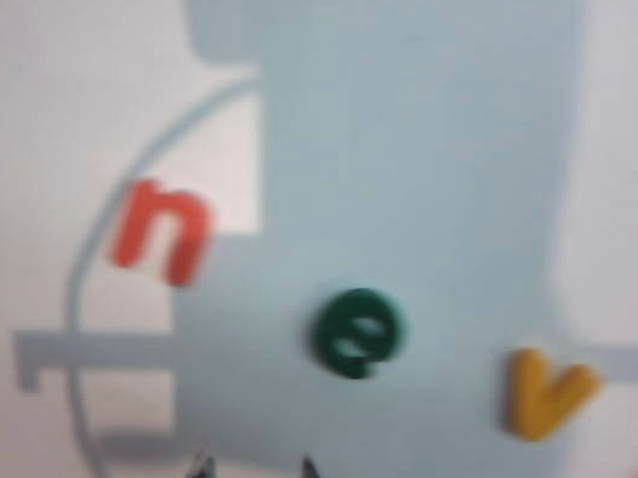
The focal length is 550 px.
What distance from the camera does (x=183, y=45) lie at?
0.136 m

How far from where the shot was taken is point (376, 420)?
0.156m

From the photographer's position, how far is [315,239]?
0.476 feet

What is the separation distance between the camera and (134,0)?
0.134 m

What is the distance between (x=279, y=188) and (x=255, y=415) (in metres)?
0.065

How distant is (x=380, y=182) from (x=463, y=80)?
31 mm

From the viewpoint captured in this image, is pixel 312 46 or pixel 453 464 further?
pixel 453 464

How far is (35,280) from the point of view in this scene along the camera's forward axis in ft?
0.485

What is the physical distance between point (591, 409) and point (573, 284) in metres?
0.037

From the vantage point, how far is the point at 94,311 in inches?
5.89

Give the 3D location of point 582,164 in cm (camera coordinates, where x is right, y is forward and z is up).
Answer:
(6.6, 14.0, 1.9)

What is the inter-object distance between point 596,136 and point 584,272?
0.035 m

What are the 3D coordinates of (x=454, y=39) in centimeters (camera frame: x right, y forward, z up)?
(3.2, 13.5, 4.8)

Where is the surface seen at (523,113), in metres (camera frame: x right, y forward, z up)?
(0.050, 0.138, 0.031)

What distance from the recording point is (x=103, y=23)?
135 millimetres

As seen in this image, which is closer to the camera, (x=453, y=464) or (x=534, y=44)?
(x=534, y=44)

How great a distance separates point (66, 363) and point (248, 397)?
5.2 cm

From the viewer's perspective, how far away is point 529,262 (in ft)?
0.478

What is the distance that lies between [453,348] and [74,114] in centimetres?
11.6

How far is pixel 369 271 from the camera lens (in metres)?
0.147
